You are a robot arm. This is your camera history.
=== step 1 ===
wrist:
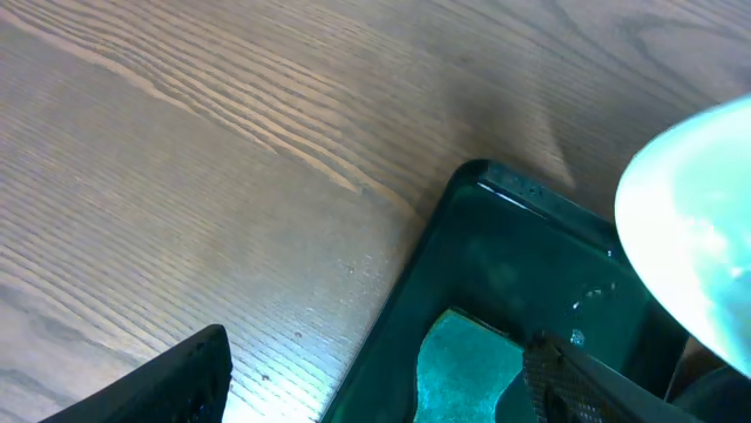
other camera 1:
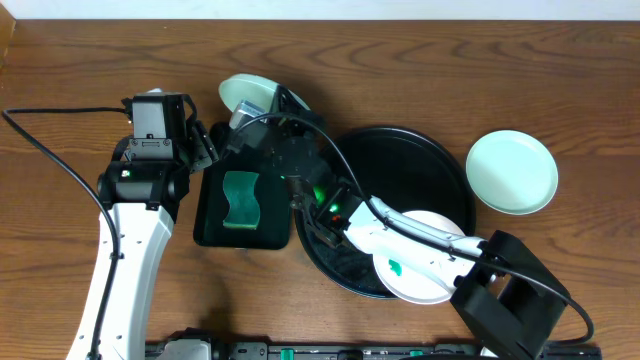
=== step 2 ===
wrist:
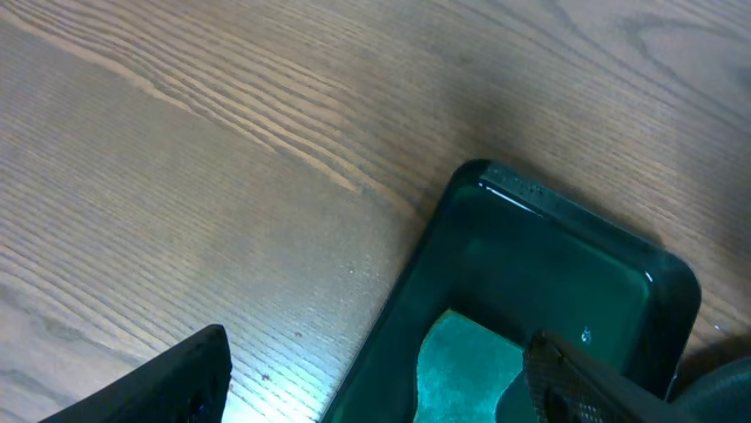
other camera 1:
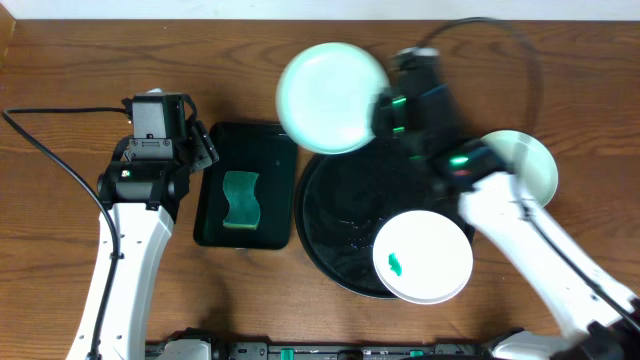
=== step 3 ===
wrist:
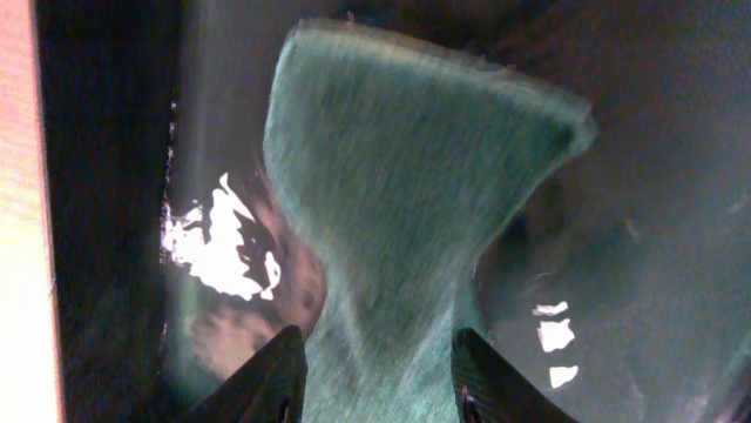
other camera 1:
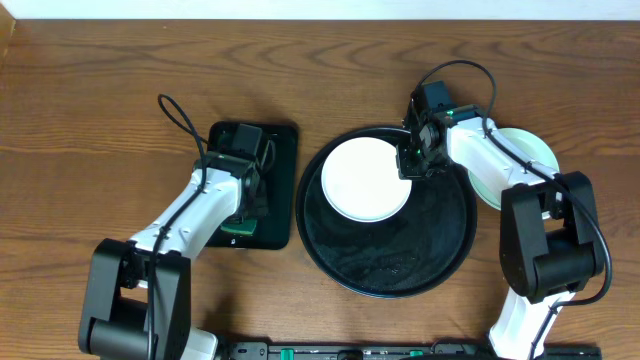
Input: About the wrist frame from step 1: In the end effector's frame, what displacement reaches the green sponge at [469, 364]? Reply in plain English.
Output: 62 mm to the right, 132 mm down and 114 mm forward from the fingertips.
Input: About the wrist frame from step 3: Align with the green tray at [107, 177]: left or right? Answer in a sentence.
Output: I'm going with left.
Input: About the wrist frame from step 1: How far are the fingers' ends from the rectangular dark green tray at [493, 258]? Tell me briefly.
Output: Approximately 223 mm.
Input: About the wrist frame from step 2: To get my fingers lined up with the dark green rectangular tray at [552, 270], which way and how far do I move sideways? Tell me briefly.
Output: Looks like 136 mm to the right.
